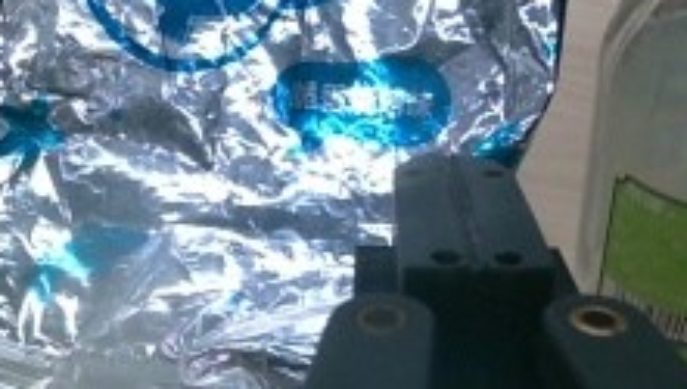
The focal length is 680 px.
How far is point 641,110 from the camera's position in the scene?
0.472 ft

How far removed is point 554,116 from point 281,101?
0.203m

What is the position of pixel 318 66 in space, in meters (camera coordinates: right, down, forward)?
(-0.005, -0.027, 0.144)

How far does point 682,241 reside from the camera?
15.4cm

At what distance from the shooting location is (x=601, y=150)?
0.542ft

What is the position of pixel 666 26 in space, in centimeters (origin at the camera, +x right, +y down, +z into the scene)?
(6.7, -3.5, 13.4)

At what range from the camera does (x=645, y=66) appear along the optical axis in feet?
0.457

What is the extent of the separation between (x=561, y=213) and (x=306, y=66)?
16.4cm

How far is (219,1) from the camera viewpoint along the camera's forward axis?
5.81 inches

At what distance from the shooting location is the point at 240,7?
0.147 m

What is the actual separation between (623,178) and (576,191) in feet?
0.411

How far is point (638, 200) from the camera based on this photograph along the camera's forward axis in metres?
0.156

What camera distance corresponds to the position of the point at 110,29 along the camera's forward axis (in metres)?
0.141

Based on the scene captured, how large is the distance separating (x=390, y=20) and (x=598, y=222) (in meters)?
0.085

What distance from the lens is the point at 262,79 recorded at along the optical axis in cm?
14.7

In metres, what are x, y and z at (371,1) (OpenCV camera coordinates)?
(0.006, -0.039, 0.136)
